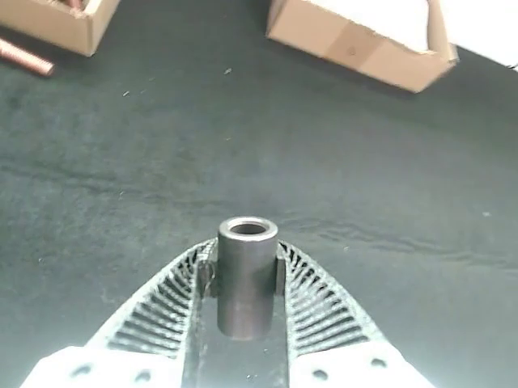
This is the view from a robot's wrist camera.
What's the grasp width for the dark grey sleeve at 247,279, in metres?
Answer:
0.020
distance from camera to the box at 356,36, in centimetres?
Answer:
34.6
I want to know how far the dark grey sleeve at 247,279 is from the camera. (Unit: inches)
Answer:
4.6
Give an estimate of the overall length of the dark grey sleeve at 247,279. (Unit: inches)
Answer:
1.7
